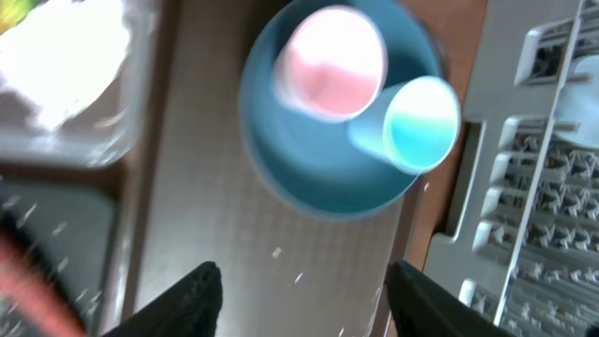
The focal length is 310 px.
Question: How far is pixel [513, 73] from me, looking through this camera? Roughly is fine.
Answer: 13 inches

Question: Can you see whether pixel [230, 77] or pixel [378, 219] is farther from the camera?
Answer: Pixel [378, 219]

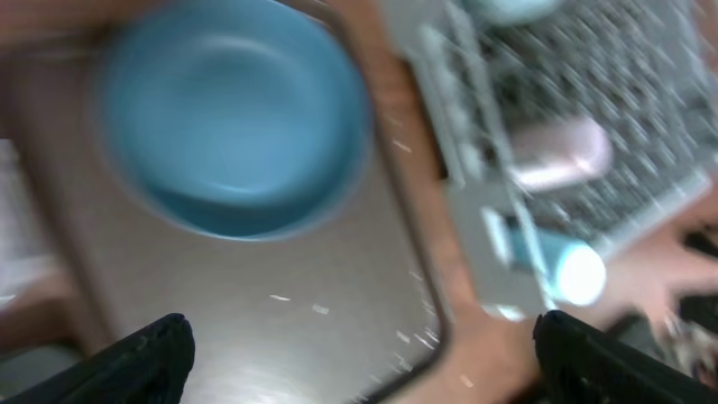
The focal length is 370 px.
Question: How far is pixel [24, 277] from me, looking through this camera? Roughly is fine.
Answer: 10 inches

